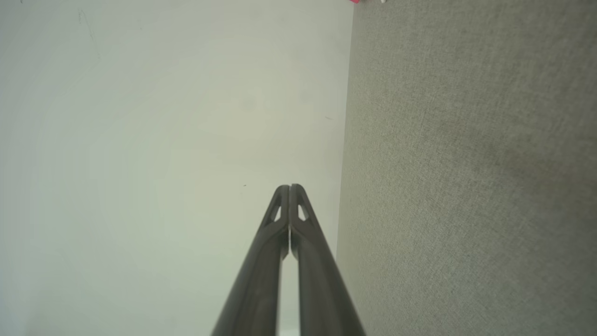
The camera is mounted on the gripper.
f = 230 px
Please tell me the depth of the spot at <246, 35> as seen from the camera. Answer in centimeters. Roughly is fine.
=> About 38 cm
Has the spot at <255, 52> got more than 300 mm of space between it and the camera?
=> Yes
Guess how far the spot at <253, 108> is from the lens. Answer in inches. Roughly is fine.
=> About 17 in
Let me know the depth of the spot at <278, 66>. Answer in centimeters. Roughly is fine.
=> About 40 cm
